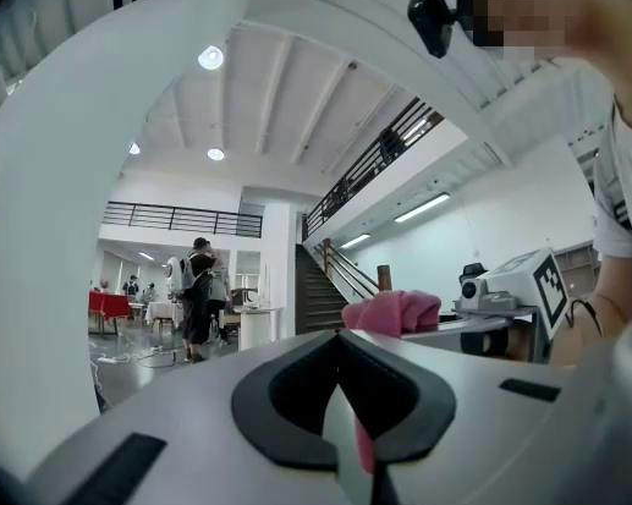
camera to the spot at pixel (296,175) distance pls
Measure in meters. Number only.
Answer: 6.88
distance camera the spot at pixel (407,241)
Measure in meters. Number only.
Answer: 3.62
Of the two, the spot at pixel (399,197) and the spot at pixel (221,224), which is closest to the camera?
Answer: spot at pixel (399,197)
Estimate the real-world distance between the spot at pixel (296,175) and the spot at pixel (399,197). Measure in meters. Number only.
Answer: 5.16
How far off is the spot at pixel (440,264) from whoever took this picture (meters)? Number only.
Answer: 2.86
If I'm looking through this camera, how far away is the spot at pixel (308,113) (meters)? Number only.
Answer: 4.70
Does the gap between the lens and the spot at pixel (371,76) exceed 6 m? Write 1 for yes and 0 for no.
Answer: 0
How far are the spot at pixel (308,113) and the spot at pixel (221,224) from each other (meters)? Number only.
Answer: 4.34
